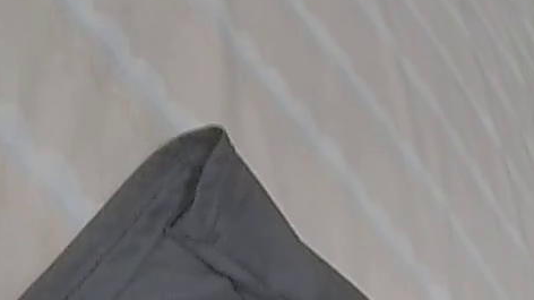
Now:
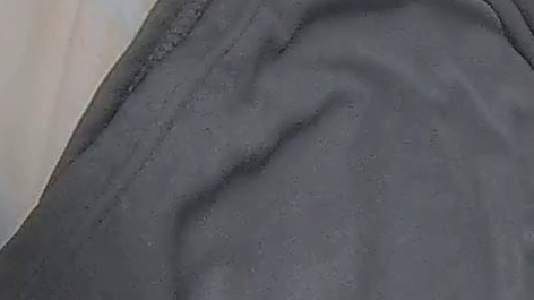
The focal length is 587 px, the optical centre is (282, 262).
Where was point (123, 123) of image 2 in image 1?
out of view
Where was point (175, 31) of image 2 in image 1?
out of view
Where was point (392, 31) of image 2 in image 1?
out of view
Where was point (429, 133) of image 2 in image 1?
out of view
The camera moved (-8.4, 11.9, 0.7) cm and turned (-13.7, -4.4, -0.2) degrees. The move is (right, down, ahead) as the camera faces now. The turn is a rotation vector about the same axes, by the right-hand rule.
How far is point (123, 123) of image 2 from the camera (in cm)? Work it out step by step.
Same point in image 1: out of view, so can't triangulate
Depth by eye ≈ 16.5 cm
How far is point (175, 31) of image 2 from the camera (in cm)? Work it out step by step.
Same point in image 1: out of view, so can't triangulate
Depth by eye ≈ 18.0 cm
